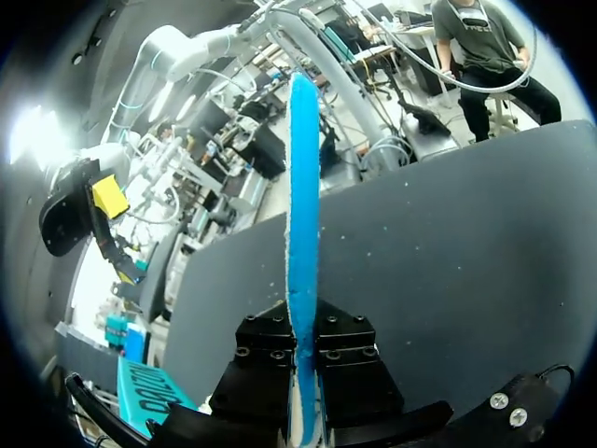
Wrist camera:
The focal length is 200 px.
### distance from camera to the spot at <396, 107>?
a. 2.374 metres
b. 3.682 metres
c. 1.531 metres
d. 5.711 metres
c

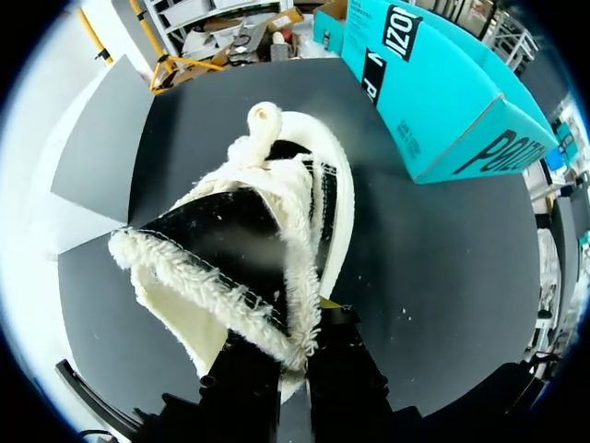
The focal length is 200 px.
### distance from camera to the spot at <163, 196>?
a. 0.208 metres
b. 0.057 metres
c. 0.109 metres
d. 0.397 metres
a

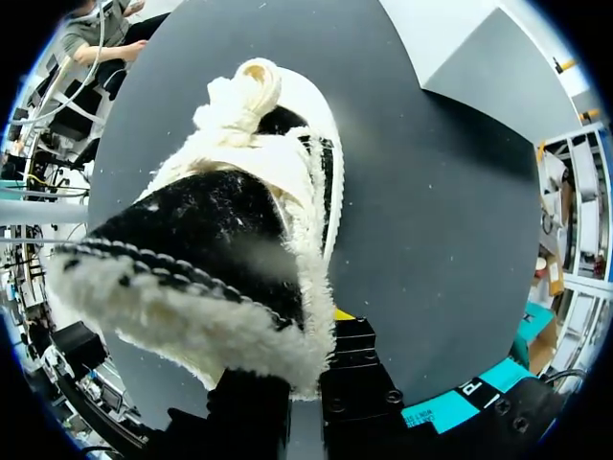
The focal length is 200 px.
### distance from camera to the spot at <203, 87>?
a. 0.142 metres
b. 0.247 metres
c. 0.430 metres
a

